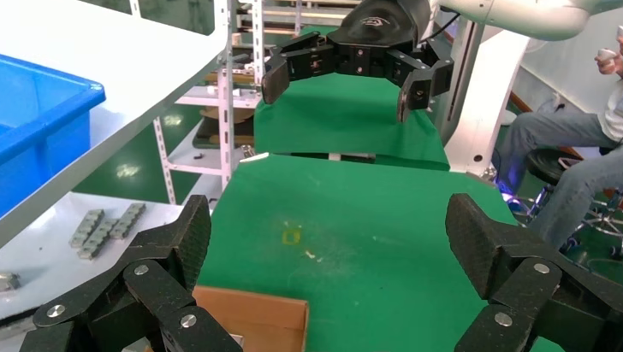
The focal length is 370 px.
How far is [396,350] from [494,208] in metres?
0.437

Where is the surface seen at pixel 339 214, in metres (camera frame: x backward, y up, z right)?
(-0.754, -0.077, 0.056)

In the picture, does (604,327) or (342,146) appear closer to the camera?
(604,327)

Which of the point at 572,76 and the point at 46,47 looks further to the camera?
the point at 572,76

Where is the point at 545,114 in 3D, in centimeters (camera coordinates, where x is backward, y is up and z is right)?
(-224.6, 36.9, 139.3)

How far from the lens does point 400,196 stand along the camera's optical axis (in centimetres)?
81.9

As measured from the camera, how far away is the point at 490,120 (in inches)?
75.78

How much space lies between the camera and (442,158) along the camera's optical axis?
4.698 ft

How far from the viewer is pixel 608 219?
2083mm

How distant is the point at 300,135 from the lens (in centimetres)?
150.2

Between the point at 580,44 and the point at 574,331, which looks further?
the point at 580,44

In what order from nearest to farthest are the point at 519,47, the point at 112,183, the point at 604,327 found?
the point at 604,327, the point at 519,47, the point at 112,183

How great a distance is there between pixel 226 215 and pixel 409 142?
3.052 feet

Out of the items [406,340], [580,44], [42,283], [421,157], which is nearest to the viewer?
[406,340]

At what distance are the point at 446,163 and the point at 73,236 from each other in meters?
1.239

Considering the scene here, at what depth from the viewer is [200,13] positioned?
5.316 metres

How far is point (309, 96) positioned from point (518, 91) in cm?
334.0

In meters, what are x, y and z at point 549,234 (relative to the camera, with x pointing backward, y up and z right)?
(-1.815, -0.284, 1.152)

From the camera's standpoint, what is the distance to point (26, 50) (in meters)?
0.526

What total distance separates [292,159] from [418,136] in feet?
2.254

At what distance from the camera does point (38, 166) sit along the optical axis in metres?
0.293

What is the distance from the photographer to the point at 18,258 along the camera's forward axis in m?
0.738

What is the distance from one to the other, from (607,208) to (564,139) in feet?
1.509
